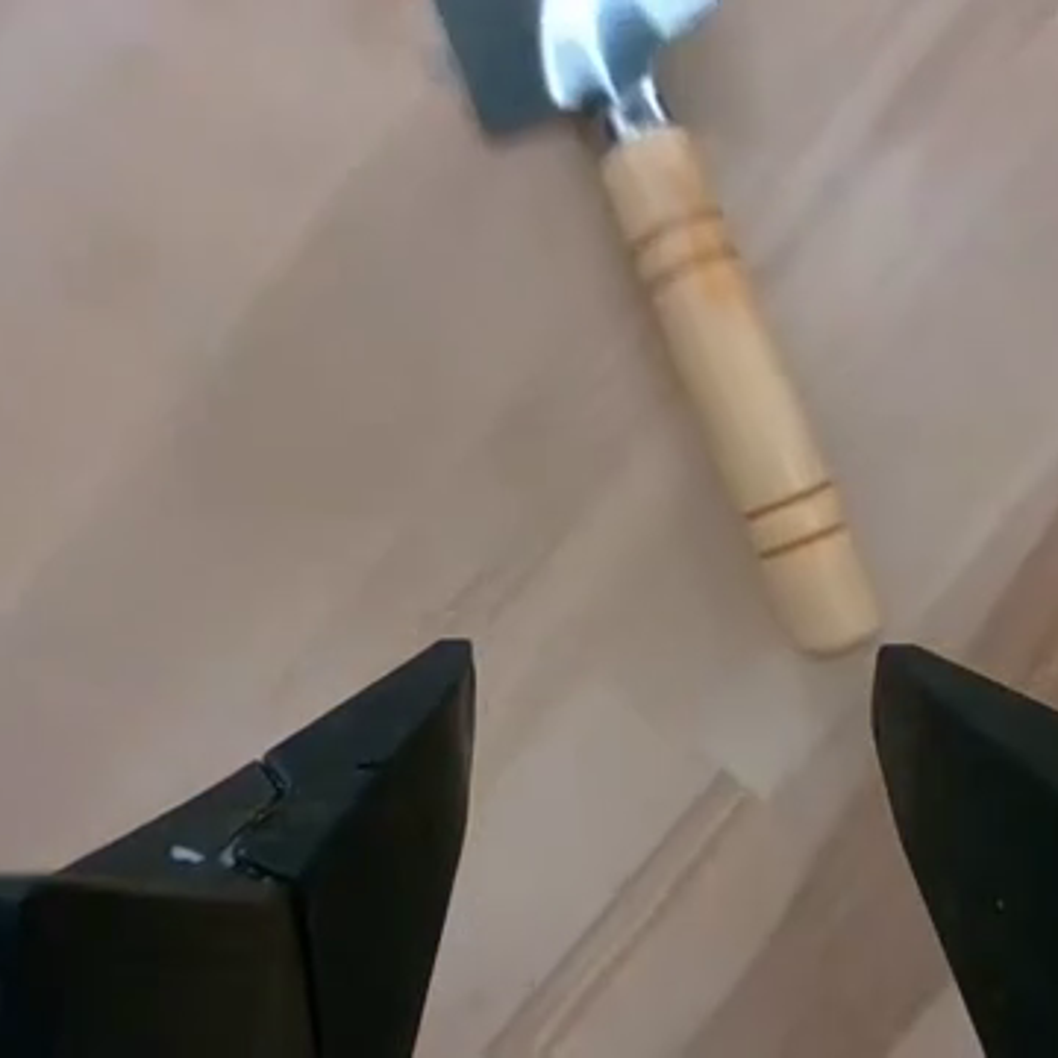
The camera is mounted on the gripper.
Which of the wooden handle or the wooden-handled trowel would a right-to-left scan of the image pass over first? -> The wooden handle.
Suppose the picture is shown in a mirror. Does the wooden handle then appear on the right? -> No.
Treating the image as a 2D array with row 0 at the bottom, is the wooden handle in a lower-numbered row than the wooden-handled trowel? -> Yes.
